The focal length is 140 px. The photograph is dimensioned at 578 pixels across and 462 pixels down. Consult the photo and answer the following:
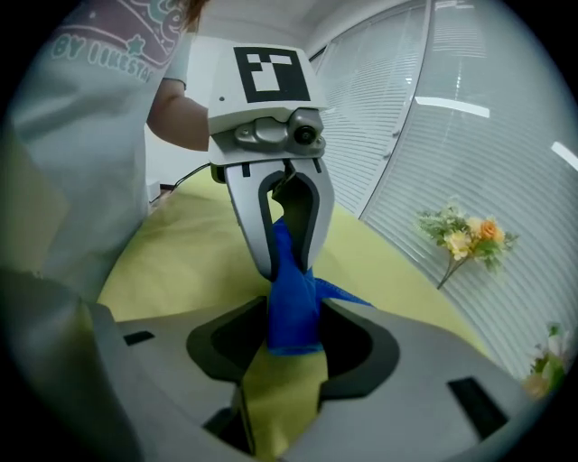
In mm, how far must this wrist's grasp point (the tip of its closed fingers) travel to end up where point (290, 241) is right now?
53

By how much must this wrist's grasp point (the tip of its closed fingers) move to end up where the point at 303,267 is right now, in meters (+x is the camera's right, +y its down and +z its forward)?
(0.017, -0.020, 0.010)

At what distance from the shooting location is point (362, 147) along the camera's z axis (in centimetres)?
52.0

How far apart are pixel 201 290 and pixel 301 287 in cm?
9.2

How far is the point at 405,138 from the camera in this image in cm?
34.7

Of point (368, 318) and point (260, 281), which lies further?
point (260, 281)

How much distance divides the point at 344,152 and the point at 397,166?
1.015 ft

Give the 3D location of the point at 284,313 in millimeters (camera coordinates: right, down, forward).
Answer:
(-6, 59, 88)

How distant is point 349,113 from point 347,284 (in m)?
0.858

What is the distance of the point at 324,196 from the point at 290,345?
12.1cm

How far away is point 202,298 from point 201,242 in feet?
0.262

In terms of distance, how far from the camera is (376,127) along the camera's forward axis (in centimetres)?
44.9

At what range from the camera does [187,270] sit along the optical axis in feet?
0.385

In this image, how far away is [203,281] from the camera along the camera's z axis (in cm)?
11.5

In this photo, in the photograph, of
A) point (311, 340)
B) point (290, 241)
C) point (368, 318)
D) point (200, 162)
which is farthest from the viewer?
point (200, 162)

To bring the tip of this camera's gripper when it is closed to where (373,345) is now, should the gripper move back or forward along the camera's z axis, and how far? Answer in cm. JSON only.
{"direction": "back", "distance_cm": 7.1}

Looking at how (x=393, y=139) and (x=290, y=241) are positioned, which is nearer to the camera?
(x=290, y=241)

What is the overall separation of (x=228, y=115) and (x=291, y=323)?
0.463 ft

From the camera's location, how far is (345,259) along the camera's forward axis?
0.779ft

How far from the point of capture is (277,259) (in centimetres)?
10.8

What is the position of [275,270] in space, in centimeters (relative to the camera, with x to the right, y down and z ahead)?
(-1.3, 3.2, 10.5)

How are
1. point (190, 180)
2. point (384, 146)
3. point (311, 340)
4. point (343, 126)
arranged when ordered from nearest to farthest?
1. point (311, 340)
2. point (190, 180)
3. point (384, 146)
4. point (343, 126)

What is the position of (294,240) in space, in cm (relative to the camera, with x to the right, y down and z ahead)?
(0.3, 1.0, 13.4)

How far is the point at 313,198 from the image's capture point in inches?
4.72

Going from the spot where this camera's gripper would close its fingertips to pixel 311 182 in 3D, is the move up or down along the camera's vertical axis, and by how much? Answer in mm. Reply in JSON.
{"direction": "up", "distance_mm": 96}

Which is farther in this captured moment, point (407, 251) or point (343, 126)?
point (343, 126)

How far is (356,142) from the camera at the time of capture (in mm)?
552
